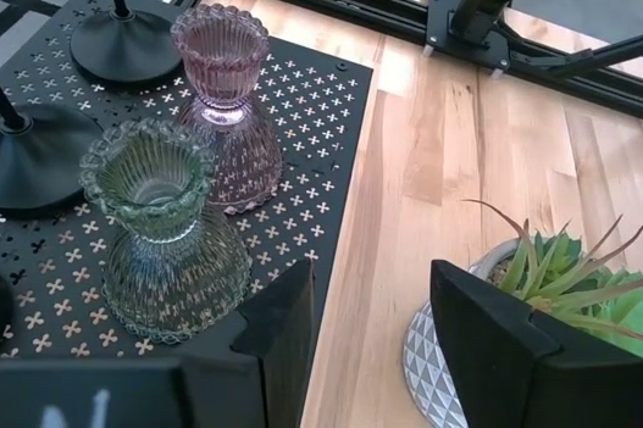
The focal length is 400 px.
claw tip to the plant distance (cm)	16.9
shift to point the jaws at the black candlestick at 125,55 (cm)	left 14.3 / up 6.4
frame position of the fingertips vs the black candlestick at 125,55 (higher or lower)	lower
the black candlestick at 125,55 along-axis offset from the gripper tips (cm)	16.5
